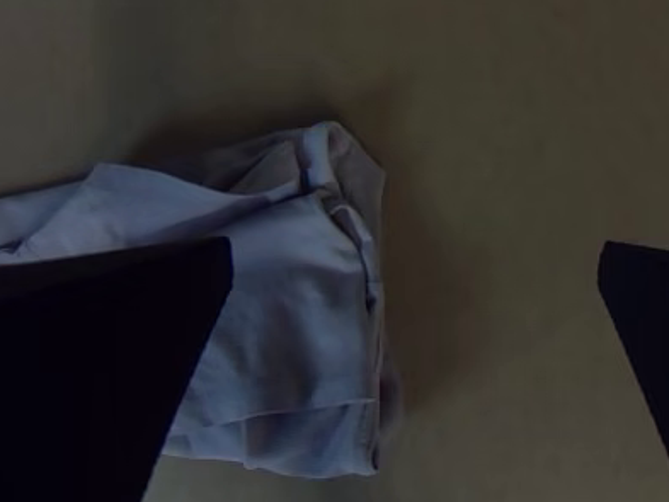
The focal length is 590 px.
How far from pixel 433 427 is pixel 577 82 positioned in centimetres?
24.0

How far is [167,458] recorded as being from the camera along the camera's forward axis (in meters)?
0.369

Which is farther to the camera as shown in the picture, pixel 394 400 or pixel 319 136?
pixel 394 400

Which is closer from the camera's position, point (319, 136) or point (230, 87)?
point (319, 136)

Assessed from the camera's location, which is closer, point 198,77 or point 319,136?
point 319,136

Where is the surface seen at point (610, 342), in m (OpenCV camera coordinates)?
(0.170, 0.066, 0.342)

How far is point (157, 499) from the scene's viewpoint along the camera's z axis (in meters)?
0.371

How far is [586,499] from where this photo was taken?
1.125ft

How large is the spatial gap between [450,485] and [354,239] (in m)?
0.173

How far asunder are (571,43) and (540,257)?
0.469ft

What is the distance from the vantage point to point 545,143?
34.6 centimetres

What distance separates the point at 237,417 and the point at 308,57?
22.7 centimetres

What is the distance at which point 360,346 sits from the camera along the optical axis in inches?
12.65

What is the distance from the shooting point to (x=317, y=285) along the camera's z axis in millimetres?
328

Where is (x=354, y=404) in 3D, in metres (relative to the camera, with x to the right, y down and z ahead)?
(0.009, 0.086, 0.319)

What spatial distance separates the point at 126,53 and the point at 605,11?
334 mm

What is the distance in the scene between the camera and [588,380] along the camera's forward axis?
0.343 m

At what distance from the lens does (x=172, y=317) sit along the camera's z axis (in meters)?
0.092

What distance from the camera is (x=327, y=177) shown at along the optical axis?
0.331m

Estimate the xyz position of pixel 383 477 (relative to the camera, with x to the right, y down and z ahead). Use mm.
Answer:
(27, 147, 356)

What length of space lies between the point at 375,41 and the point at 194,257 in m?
0.297
